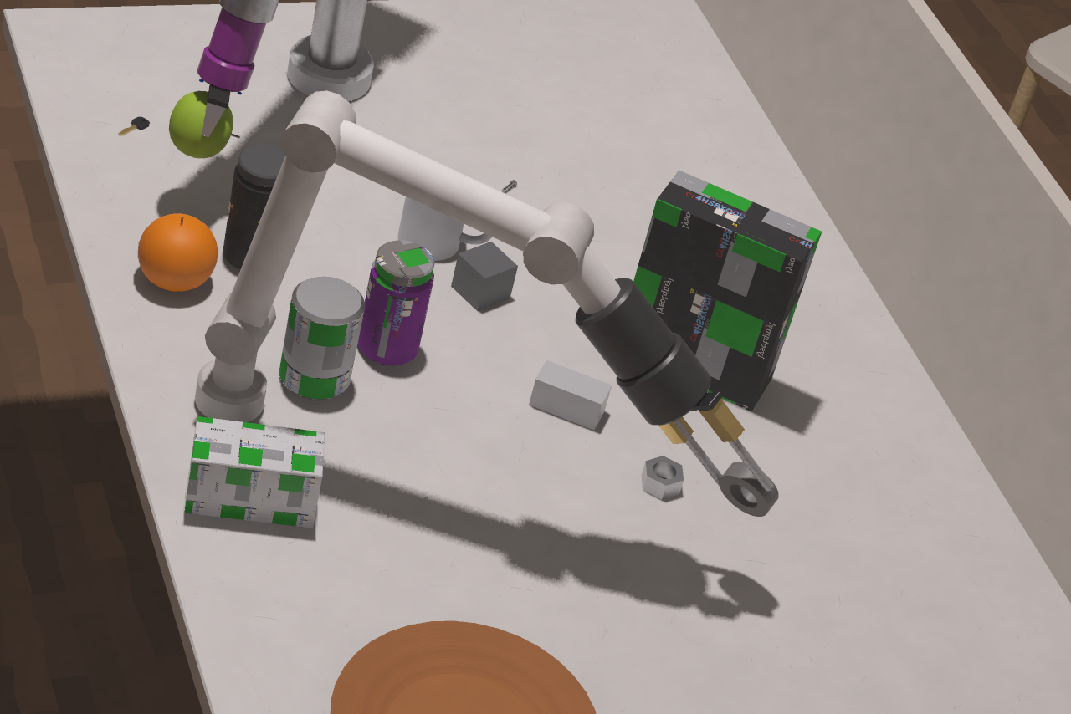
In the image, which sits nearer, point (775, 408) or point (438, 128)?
point (775, 408)

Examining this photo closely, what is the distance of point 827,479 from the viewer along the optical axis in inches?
103.47

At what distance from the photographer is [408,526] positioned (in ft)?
8.064

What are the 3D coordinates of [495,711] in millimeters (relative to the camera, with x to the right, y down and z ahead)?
(-36, 325, 2295)

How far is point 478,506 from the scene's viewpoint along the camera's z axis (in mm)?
2498

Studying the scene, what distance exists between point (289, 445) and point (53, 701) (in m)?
0.905

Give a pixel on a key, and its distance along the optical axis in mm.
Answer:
(135, 124), 2850 mm

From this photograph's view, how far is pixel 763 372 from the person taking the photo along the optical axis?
264.9 centimetres

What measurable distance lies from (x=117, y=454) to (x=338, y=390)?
1.017 metres

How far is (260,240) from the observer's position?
237.7cm

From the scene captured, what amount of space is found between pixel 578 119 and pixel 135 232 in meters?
0.599

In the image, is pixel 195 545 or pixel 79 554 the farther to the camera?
pixel 79 554

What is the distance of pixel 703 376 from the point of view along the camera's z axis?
2352 mm

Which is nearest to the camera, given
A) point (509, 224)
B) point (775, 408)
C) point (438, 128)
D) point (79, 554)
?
point (509, 224)

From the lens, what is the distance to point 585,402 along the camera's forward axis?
259.8 centimetres

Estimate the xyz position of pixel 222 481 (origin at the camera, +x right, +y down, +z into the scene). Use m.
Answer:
(-0.298, 0.118, 2.385)

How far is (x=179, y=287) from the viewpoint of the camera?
8.603ft

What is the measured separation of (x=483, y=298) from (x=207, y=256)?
0.998 feet
